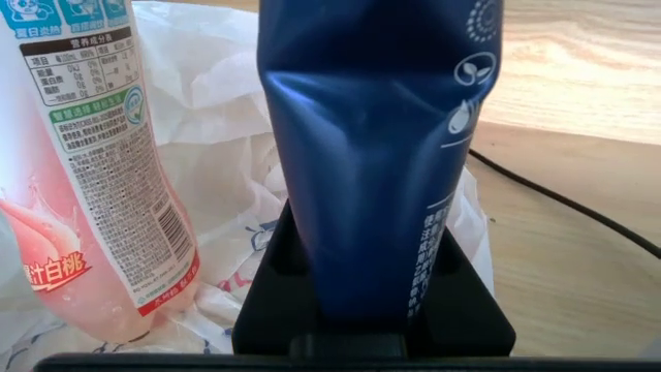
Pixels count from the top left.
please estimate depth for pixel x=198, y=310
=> 0.181 m
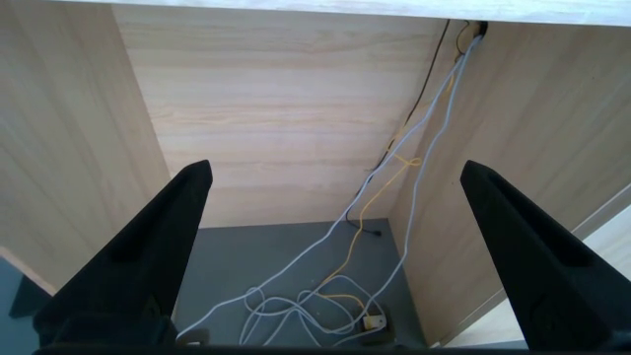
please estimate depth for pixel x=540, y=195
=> 0.601 m
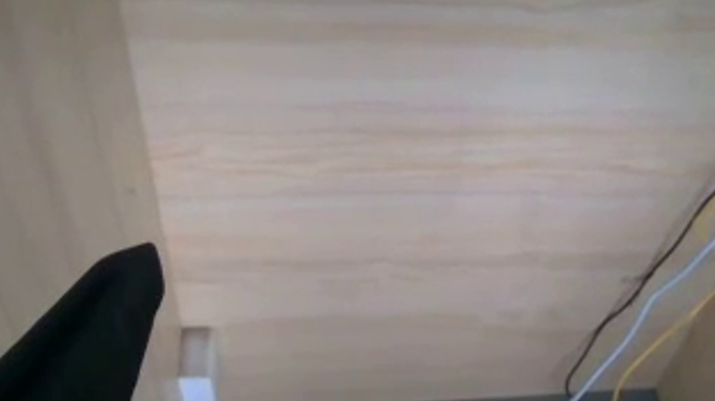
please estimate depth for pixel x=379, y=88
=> 0.801 m
